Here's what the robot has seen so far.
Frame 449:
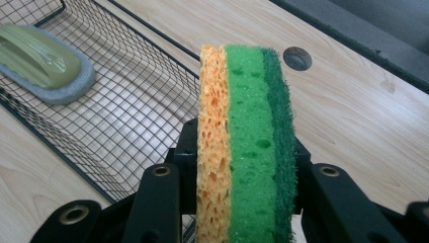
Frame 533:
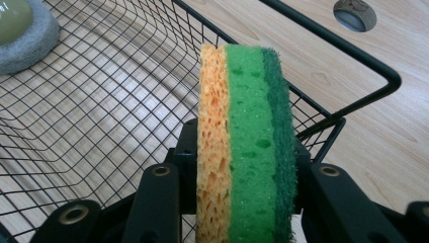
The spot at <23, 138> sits 16.6 cm from the camera.
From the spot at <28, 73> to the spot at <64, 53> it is 3.5 cm.
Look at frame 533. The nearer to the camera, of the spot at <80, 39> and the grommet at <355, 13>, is the spot at <80, 39>.
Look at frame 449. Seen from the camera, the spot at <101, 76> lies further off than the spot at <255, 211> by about 24.9 cm.
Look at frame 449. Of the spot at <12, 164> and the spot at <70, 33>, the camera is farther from the spot at <70, 33>.
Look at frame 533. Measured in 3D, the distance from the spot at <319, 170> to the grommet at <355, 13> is 27.3 cm.
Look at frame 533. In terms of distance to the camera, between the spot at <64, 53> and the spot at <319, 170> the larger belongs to the spot at <64, 53>.
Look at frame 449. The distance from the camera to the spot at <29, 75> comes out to 27.0 cm.
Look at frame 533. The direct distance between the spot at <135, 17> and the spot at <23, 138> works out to 14.4 cm.
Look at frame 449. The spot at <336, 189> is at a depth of 6.5 cm.
